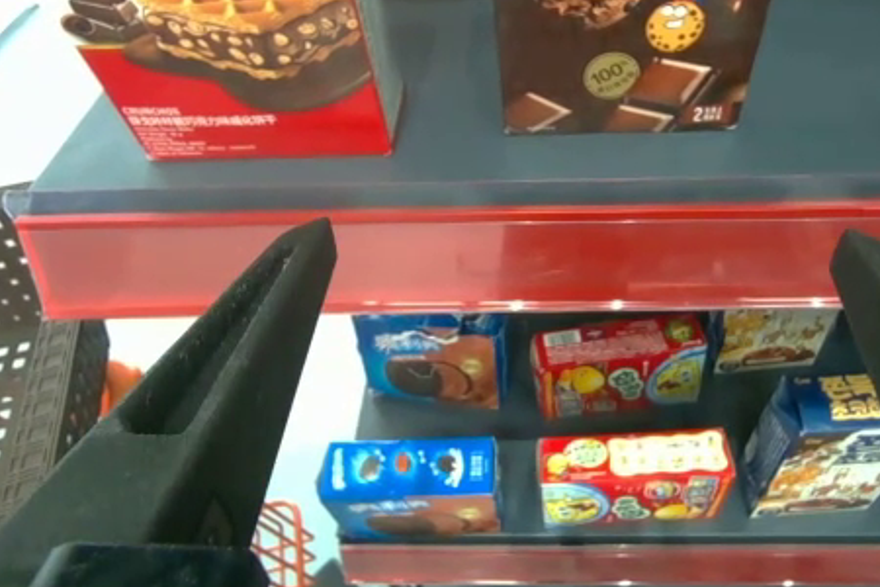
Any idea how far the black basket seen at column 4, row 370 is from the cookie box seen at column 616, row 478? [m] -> The direct distance between the black basket seen at column 4, row 370 and the cookie box seen at column 616, row 478 works out to 0.392 m.
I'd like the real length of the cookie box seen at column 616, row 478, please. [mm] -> A ruler laid along the cookie box seen at column 616, row 478 would read about 149 mm.
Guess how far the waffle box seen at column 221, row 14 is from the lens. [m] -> From where the picture was taken, the waffle box seen at column 221, row 14 is about 0.197 m away.
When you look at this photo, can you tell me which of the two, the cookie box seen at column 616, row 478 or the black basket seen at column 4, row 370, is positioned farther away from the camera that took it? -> Of the cookie box seen at column 616, row 478 and the black basket seen at column 4, row 370, the one sitting further away is the cookie box.
